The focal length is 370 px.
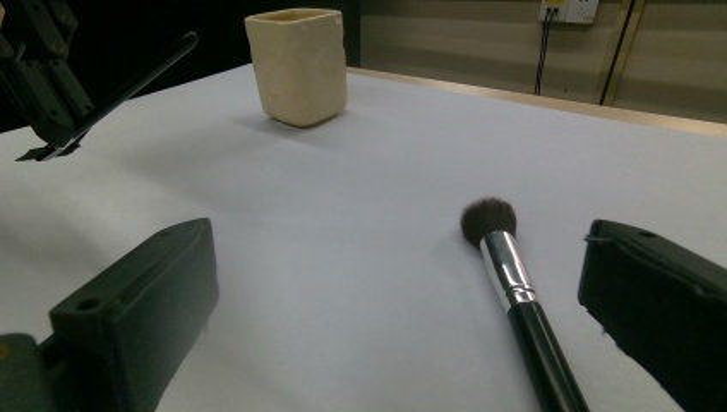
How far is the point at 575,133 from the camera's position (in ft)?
1.19

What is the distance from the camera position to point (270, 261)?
0.774ft

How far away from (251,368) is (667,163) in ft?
1.15

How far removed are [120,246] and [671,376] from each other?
0.29m

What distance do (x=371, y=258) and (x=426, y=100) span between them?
0.29 m

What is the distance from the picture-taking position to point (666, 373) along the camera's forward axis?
0.07 meters

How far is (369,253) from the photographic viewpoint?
0.24 meters

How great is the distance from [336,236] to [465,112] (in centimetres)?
25.2

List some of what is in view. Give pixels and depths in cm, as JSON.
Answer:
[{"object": "cup", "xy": [299, 66], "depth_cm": 37.1}, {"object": "brush", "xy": [513, 284], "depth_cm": 18.9}]

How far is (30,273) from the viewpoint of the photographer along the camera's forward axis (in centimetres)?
24.0

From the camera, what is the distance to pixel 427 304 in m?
0.20

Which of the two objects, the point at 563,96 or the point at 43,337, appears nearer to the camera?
the point at 43,337

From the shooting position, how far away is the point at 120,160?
372mm

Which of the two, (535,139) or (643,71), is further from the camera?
(643,71)

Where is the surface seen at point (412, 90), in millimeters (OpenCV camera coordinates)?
(67, -155, 501)

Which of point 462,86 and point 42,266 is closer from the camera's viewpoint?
point 42,266

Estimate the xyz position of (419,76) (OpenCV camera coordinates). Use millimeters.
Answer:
(249, -567, 1638)

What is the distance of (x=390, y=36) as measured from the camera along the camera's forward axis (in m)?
1.62
